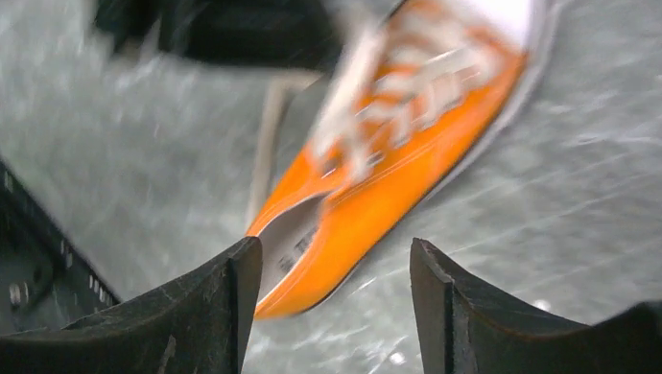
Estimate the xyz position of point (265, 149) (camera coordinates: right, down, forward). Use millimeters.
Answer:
(-44, -26, 287)

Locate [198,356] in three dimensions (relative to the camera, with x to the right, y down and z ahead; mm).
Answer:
(-29, 37, 91)

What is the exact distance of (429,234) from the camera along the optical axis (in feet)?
0.844

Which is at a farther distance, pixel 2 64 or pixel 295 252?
pixel 2 64

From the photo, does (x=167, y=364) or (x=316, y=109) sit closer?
(x=167, y=364)

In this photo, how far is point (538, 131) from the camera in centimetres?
23.8

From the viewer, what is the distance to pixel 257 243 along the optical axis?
162mm

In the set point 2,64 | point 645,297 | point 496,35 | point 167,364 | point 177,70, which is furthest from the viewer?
point 2,64

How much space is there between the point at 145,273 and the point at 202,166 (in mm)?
95

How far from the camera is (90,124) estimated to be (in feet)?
1.072

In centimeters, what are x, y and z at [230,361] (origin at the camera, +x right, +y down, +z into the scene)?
(-2.8, 4.9, 11.6)

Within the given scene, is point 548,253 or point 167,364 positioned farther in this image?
point 548,253

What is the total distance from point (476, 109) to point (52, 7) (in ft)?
1.085

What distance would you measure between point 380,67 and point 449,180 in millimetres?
80

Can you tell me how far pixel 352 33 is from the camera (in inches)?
7.27

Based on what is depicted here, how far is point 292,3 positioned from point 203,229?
7.42 inches

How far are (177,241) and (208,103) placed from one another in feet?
0.337

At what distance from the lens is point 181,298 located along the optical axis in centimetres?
9.3

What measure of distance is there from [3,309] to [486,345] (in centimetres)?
41.4

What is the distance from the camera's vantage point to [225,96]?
0.294 m

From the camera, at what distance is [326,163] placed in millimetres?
201

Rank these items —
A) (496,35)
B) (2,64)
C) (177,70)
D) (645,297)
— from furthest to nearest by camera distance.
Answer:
1. (2,64)
2. (177,70)
3. (645,297)
4. (496,35)

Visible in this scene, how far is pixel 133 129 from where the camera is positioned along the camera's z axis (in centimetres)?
31.6
